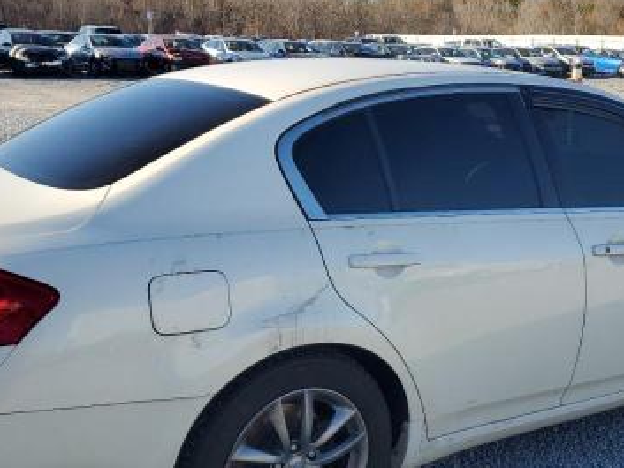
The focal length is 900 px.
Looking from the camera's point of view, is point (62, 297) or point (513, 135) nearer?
point (62, 297)

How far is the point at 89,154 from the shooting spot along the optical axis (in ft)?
10.1

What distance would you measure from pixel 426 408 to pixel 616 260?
0.99 metres

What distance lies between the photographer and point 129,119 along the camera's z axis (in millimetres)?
3279

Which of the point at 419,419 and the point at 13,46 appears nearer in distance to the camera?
the point at 419,419

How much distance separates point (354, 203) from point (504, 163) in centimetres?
73

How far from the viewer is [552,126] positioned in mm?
3548

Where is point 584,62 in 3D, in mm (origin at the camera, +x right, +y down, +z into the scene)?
(13107, -8243, 43214)

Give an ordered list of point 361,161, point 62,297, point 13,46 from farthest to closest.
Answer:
point 13,46
point 361,161
point 62,297

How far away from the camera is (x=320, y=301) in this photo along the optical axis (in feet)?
9.05

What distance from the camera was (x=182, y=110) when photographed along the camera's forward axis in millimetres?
3197

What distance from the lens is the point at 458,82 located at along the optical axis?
134 inches

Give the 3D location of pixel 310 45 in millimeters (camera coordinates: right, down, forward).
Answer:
(-56, -8243, 39767)

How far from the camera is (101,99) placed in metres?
3.78

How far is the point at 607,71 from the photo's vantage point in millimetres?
44394

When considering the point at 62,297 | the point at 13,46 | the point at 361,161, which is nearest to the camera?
the point at 62,297

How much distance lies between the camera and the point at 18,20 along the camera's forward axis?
260 ft

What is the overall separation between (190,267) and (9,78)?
3265 cm

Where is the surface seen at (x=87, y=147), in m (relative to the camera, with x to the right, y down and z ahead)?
(-0.77, -0.29, 3.14)

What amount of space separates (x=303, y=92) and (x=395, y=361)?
97 centimetres

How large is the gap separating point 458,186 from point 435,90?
1.24 ft

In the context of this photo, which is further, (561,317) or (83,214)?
(561,317)

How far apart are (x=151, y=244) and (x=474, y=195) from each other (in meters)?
1.25
